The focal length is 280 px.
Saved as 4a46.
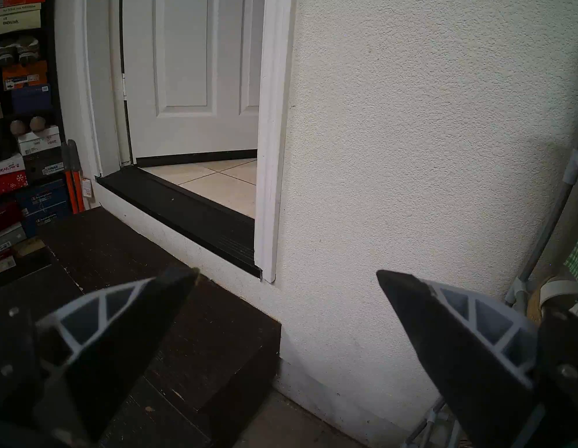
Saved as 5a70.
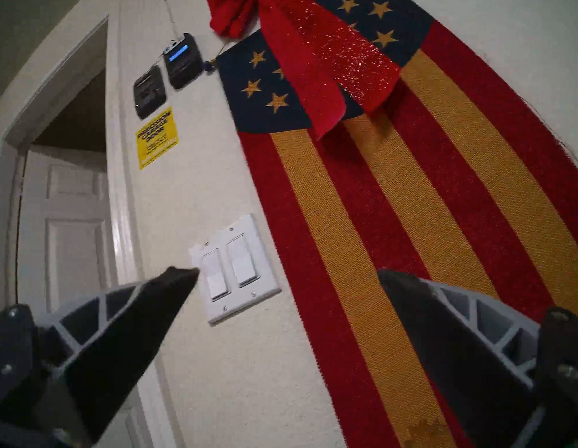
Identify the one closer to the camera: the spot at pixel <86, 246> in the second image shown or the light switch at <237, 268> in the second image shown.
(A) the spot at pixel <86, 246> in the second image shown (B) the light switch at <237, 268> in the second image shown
(B)
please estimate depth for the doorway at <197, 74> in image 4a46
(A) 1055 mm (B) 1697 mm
(A)
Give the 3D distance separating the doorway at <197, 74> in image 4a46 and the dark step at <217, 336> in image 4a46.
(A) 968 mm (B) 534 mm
(A)
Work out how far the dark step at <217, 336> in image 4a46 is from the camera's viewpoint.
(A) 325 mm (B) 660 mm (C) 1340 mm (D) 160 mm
(B)
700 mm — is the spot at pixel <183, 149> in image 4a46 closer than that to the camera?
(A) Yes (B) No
(B)
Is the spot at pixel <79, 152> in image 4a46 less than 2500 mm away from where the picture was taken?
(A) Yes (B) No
(A)
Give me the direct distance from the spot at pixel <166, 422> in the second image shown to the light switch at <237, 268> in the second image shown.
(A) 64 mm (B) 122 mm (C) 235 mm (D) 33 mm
(C)
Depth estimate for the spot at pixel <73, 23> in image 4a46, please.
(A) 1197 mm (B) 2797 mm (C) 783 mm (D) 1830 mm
(C)
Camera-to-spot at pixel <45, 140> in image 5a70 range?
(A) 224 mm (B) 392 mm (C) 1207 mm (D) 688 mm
(C)
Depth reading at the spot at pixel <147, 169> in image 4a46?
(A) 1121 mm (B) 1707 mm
(A)
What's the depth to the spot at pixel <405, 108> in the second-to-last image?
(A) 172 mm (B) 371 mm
(B)
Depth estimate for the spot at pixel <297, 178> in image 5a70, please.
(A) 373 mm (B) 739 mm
(A)
